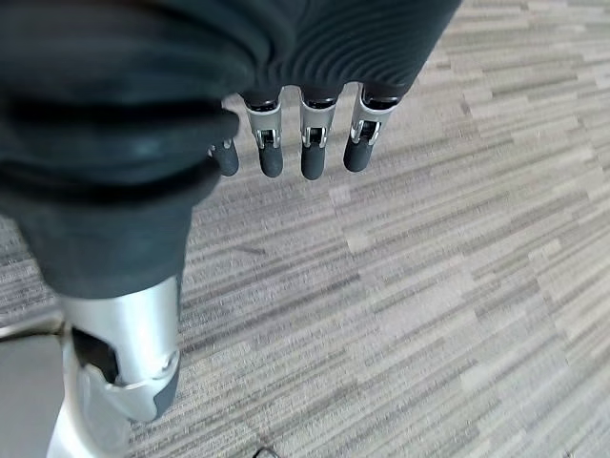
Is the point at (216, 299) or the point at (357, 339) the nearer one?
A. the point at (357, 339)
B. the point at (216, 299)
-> B
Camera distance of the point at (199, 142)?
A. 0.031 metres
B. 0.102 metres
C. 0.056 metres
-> C
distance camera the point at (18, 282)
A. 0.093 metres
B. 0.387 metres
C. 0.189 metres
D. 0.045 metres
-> B
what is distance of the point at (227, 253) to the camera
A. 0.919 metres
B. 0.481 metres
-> B
